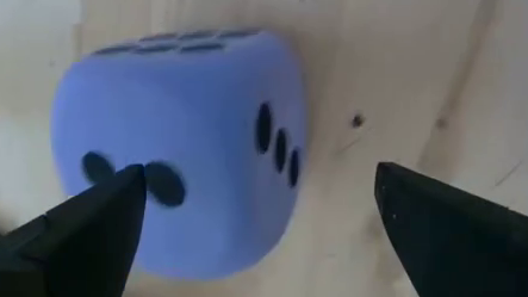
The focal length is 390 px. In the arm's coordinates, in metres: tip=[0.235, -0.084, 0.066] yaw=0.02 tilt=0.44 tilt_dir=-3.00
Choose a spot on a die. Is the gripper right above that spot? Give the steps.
Die: at (179, 148)
Going straight down, the gripper lands at: (319, 89)
Error right in the picture ≈ -0.029 m
Error up in the picture ≈ 0.002 m
Picture right, in the arm's axes = (cos(yaw), sin(yaw)) = (cos(0.02), sin(0.02)) = (1.000, 0.020)
Picture up, in the arm's axes = (-sin(yaw), cos(yaw)) = (-0.020, 1.000)
Move = error right · picture right + error up · picture up = -0.029 · (1.000, 0.020) + 0.002 · (-0.020, 1.000) = (-0.029, 0.001) m
Goal = tip + move = (0.235, -0.084) + (-0.029, 0.001) = (0.206, -0.083) m
Distance to move = √((-0.029)² + 0.001²) = 0.029 m
Lined up (within 0.02 m)? 0.029 ≥ 0.02, so no
